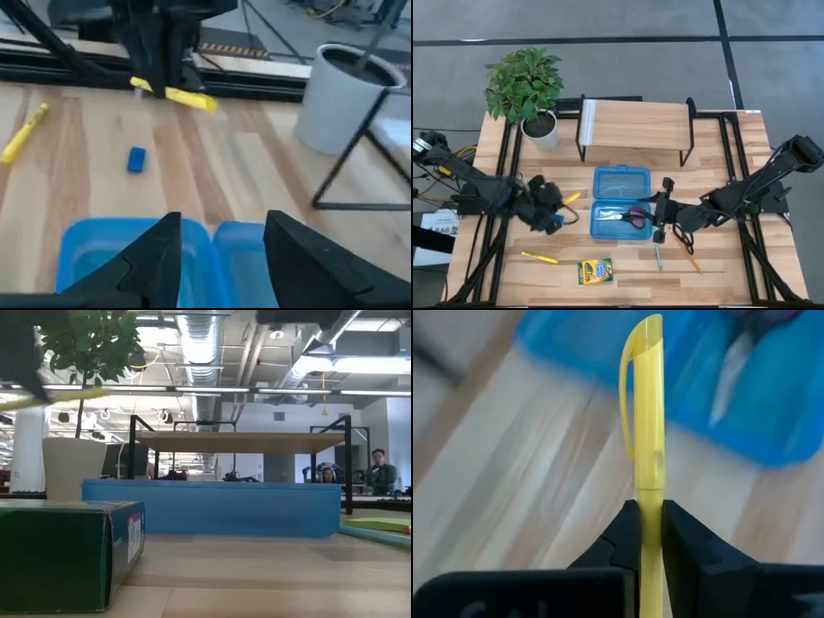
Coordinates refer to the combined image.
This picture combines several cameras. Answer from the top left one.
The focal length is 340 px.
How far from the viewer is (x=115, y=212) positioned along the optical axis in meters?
0.377

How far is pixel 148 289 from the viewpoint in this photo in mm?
59

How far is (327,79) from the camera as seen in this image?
0.501 metres

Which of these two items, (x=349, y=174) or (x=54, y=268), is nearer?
(x=54, y=268)

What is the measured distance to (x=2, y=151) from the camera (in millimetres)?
409

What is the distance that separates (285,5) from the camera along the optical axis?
4684 mm

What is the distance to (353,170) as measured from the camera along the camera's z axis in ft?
1.828

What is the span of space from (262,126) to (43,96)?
356mm

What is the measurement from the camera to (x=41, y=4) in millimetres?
800

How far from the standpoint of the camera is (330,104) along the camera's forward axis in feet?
1.687

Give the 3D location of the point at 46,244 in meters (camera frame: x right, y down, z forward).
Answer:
(-0.158, 0.090, 0.327)

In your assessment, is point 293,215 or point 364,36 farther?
point 364,36

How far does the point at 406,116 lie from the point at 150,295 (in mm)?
397

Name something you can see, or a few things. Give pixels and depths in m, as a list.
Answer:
- tiny blue eraser [136,160]: 0.444 m

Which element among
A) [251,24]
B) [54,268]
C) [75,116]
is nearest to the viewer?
[54,268]

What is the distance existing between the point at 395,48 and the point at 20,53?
15.214 feet

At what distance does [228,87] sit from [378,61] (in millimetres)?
246

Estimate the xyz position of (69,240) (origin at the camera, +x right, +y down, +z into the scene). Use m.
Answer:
(-0.129, 0.082, 0.313)
